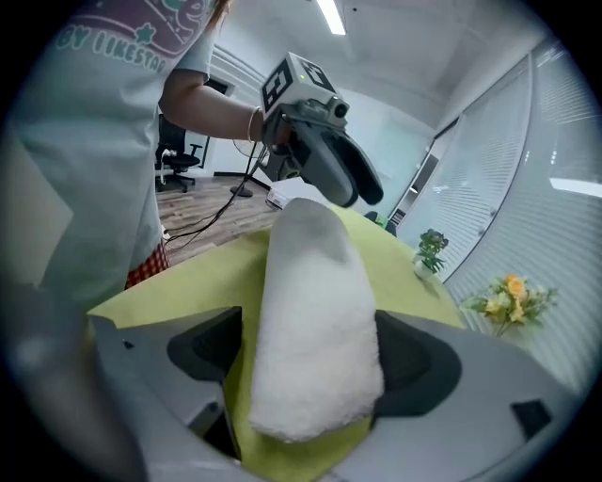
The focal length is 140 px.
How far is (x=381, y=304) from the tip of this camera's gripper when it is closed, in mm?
173

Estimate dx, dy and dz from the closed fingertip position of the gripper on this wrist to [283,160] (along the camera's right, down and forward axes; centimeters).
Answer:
(-2.0, -15.4, 5.6)

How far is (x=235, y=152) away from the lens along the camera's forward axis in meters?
2.472

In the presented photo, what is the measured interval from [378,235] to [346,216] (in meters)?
0.160

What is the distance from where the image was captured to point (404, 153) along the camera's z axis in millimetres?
1757

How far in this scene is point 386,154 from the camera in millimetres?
1885

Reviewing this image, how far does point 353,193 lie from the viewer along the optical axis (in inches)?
4.26

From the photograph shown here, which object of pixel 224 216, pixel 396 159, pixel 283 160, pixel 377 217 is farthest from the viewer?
pixel 396 159

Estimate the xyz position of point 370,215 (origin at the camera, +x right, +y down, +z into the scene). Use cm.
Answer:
(57.9, -23.0, 118.0)

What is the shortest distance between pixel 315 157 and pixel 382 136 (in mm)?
2646

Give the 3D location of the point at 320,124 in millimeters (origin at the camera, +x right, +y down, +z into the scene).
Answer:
(17, -128, 129)

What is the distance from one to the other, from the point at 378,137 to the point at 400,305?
2618 millimetres

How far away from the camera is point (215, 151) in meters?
2.144

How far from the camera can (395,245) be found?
0.549 meters

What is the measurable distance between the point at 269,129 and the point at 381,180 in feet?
8.080

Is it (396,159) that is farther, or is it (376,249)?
(396,159)

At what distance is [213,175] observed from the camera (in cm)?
241.4

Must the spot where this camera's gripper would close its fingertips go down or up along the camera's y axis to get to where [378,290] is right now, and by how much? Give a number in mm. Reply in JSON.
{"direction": "down", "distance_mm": 38}

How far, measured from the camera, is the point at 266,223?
1.862 m

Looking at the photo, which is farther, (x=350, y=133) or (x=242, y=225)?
(x=350, y=133)

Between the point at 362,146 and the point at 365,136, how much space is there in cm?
18.7

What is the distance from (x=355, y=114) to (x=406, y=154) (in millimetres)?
1092

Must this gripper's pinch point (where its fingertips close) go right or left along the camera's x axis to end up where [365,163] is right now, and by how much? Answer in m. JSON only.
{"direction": "right", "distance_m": 0.080}

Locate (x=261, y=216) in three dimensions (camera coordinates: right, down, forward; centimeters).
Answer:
(-61.1, -34.2, 195.2)

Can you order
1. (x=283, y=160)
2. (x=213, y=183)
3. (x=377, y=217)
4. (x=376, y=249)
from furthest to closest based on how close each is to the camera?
(x=213, y=183), (x=377, y=217), (x=376, y=249), (x=283, y=160)

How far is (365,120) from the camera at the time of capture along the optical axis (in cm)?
182.1

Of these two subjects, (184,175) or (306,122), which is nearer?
(306,122)
